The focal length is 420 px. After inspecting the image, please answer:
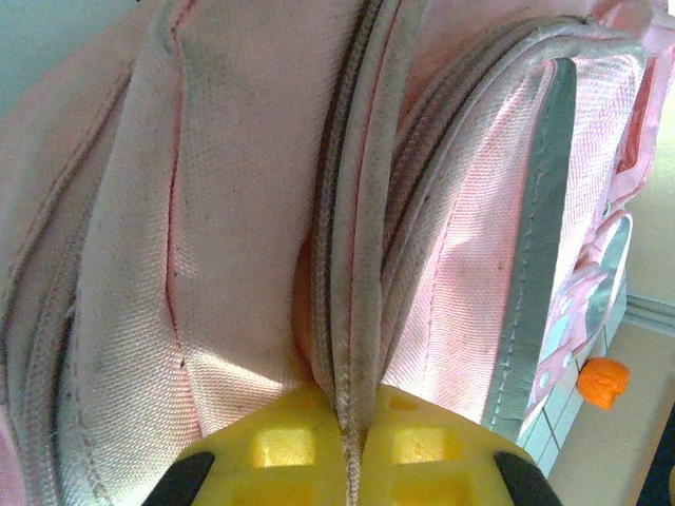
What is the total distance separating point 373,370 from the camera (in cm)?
7.8

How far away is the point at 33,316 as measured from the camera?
7.6cm

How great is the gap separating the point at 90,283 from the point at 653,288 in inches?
35.94

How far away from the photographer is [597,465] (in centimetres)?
69.1

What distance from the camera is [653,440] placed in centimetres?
68.2

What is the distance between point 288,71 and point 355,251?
34 millimetres

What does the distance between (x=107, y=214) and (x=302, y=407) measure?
4.9 centimetres

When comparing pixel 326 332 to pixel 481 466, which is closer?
pixel 481 466

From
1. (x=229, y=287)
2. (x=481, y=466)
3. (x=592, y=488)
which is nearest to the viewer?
(x=481, y=466)

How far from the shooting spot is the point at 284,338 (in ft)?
0.297

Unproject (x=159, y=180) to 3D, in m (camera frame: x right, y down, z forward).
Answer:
(-0.030, -0.013, 0.071)

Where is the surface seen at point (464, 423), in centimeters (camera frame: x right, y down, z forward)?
(2.3, 2.9, 7.3)

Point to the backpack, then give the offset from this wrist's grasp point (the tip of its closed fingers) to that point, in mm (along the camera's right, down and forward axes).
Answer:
(212, 211), offset (-24, -42, -18)

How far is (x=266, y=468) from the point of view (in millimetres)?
60

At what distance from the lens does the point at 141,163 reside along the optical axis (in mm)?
70

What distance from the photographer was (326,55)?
75 millimetres

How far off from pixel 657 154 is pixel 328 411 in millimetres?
639
